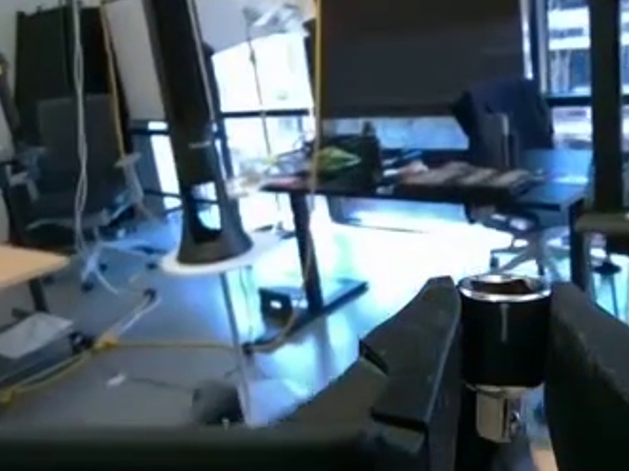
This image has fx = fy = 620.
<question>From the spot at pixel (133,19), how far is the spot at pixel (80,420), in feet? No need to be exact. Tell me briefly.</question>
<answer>Approximately 8 ft.</answer>
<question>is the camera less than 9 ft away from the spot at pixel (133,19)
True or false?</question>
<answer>false</answer>
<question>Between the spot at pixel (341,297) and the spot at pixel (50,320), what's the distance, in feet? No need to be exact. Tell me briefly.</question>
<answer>Straight line: 5 ft.</answer>
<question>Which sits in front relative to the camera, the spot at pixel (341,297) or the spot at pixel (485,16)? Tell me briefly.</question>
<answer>The spot at pixel (485,16) is in front.</answer>
